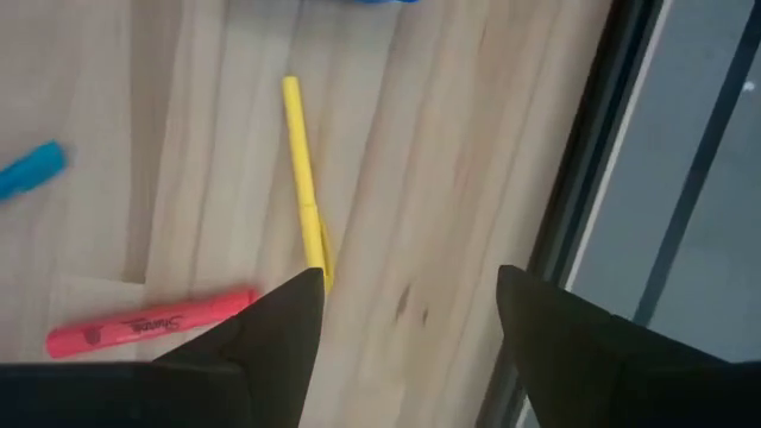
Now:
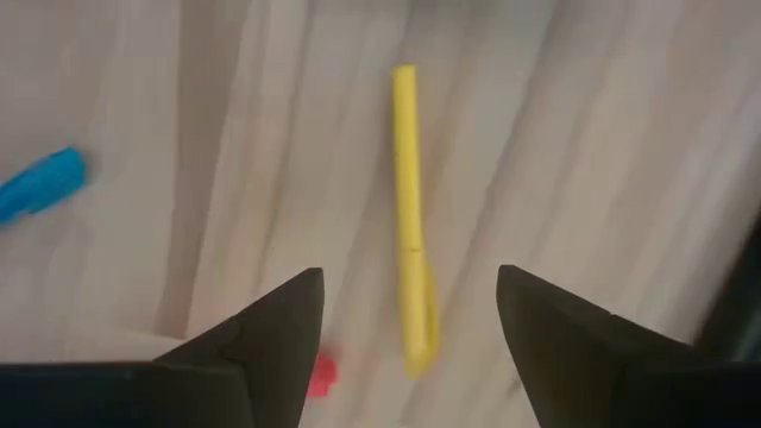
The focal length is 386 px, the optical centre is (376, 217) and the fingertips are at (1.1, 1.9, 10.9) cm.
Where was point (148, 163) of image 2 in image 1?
[109, 151]
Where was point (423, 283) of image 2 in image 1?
[318, 229]
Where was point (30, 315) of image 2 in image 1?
[22, 269]
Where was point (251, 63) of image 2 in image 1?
[183, 78]
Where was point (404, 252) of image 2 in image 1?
[302, 207]
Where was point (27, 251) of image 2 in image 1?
[20, 220]
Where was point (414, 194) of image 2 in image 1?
[305, 166]
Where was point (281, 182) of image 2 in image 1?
[209, 165]
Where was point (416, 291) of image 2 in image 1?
[313, 235]
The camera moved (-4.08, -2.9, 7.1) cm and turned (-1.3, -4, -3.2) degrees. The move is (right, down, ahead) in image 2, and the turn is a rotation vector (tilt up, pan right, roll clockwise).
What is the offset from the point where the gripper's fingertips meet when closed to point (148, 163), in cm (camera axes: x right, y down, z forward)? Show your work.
Same point in image 1: (109, 151)
Lens distortion: small
Without the rotation = (109, 151) rotated by (1.3, 4, 3.2) degrees = (150, 132)
Shift in y = 132 - 163 = -31 px
Pixels from centre = 132 - 217 = -85 px
Depth = (focal length × move down - pixels from centre × move ahead) / shift = (386 × (-2.9) - (-85) × 7.1) / (-31) = (-1119.4 - (-603.5)) / (-31) = -515.9 / (-31) = 16.6 cm
Right of the camera = (x - centre x) × depth / focal length = (148 - 376) × 16.6 / 386 = -9.8 cm
Down from the camera = (y - centre y) × depth / focal length = (163 - 217) × 16.6 / 386 = -2.3 cm
From the fingertips = (right, down, depth) - fingertips = (-9.8, -2.3, 16.6) - (1.1, 1.9, 10.9) = (-10.9, -4.2, 5.7) cm
Between the fingers? no
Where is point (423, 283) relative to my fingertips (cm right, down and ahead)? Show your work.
Same point in image 1: (318, 229)
Lens distortion: small
Without the rotation = (318, 229) rotated by (1.3, 4, 3.2) degrees = (345, 218)
Shift in x = 345 - 423 = -78 px
Pixels from centre = 345 - 376 = -31 px
Depth = (focal length × move right - pixels from centre × move ahead) / shift = (386 × (-4.08) - (-31) × 7.1) / (-78) = (-1574.88 - (-220.1)) / (-78) = -1354.78 / (-78) = 17.4 cm
Right of the camera = (x - centre x) × depth / focal length = (423 - 376) × 17.4 / 386 = 2.1 cm
Down from the camera = (y - centre y) × depth / focal length = (283 - 217) × 17.4 / 386 = 3.0 cm
From the fingertips = (right, down, depth) - fingertips = (2.1, 3.0, 17.4) - (1.1, 1.9, 10.9) = (1.0, 1.1, 6.5) cm
Between the fingers? no
